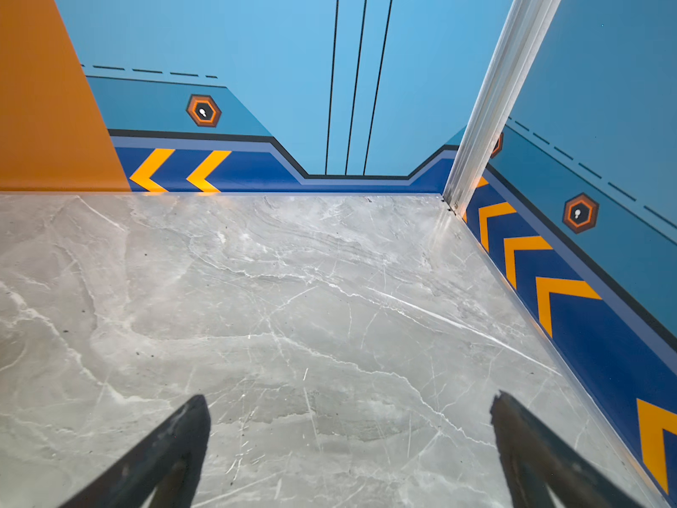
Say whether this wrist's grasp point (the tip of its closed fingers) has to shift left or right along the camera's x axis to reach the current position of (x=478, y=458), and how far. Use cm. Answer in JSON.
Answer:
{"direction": "right", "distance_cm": 11.8}

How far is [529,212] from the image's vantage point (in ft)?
1.375

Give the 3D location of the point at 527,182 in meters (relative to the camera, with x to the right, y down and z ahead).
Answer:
(0.290, -0.103, 0.420)

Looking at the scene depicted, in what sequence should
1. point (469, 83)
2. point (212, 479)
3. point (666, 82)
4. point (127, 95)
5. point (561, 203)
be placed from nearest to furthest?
point (212, 479)
point (666, 82)
point (561, 203)
point (127, 95)
point (469, 83)

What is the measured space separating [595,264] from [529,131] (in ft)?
0.662

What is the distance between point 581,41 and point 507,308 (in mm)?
324

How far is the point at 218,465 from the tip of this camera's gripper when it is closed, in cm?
19.5

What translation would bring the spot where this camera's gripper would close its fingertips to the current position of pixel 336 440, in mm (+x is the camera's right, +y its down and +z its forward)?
(-5, 100, 151)

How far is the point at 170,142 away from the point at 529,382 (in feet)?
1.848

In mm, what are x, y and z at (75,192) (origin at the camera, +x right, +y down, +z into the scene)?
(-418, -92, 469)

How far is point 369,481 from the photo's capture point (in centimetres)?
23.0

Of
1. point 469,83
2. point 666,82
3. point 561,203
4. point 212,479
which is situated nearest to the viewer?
point 212,479

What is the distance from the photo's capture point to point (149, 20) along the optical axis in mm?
351

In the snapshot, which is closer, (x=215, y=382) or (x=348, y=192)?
(x=215, y=382)

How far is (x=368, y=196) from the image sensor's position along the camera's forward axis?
1.682ft

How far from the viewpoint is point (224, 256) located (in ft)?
1.246

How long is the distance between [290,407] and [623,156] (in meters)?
0.426

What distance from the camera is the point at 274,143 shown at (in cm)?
47.0

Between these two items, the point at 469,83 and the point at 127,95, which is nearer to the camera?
the point at 127,95

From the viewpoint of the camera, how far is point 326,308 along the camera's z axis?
0.339 meters

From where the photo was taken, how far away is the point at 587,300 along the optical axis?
1.120ft

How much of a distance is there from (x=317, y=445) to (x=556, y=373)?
26.6 centimetres

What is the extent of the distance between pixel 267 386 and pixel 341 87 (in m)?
0.395

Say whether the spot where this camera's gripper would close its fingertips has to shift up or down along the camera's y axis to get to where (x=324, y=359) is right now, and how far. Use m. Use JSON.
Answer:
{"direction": "down", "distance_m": 0.052}

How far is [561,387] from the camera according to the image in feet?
0.969

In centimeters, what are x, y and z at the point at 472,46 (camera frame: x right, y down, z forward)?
(20.6, -29.8, 41.8)

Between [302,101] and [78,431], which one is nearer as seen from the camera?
[78,431]
